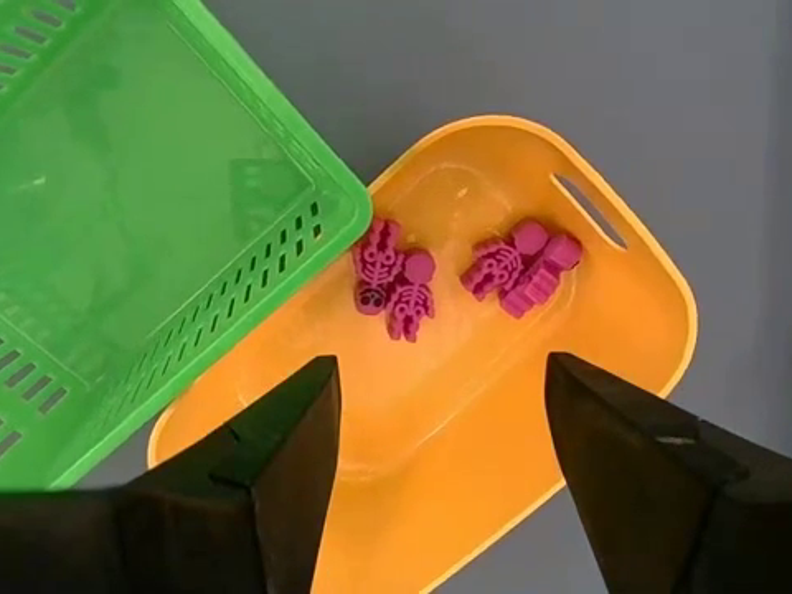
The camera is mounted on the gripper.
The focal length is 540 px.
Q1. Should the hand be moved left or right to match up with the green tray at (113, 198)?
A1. left

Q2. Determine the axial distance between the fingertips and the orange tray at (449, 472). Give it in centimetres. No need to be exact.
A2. 7

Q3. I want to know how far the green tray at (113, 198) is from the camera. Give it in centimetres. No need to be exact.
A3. 19

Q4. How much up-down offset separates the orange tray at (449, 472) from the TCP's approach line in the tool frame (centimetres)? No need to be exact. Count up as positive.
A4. -8

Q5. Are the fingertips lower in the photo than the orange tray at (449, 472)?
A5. no

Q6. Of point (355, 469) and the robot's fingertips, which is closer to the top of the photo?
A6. the robot's fingertips

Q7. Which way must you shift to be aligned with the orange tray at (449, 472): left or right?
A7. right

